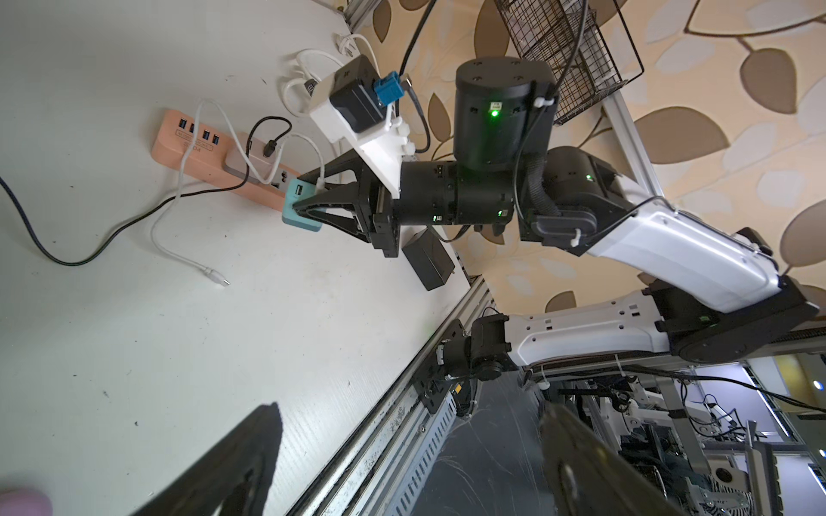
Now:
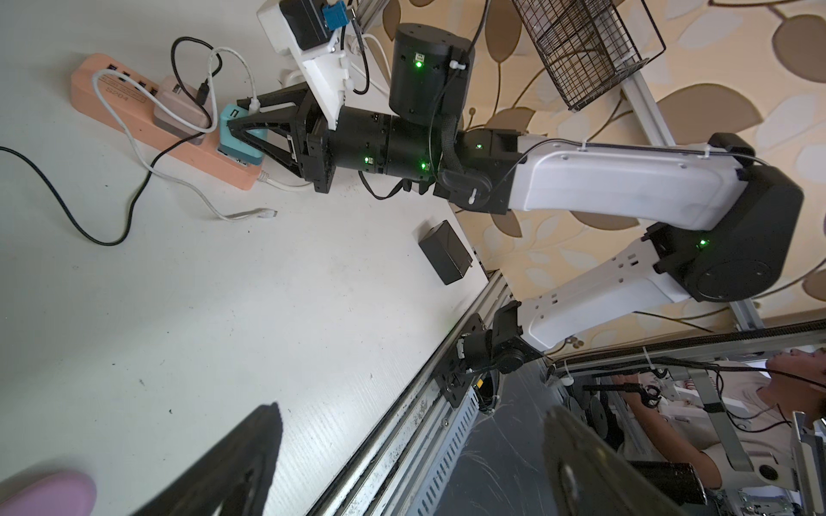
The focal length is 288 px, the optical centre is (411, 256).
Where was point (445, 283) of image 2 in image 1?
[427, 289]
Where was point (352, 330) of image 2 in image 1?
[331, 337]
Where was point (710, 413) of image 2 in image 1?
[673, 418]
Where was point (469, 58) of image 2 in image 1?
moved
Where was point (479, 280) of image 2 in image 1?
[461, 286]
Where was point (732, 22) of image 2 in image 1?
[705, 50]
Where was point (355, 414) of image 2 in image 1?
[331, 422]
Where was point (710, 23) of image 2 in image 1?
[685, 50]
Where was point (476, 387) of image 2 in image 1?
[454, 392]
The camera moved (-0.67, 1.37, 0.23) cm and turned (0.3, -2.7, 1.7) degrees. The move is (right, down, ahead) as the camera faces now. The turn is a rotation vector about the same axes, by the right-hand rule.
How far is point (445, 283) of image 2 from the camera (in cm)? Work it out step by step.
In image 1: (427, 289)
Lens distortion: small
Corrected for the turn = (427, 289) rotated by (-0.3, 2.7, -1.7) degrees = (442, 290)
Parallax in y = 290 - 283 = 7 px, too small to triangulate
Estimated depth: about 58.1 cm
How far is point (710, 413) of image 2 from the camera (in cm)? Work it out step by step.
In image 1: (673, 418)
Lens distortion: small, but non-square pixels can throw off triangulation
Estimated depth: about 60.1 cm
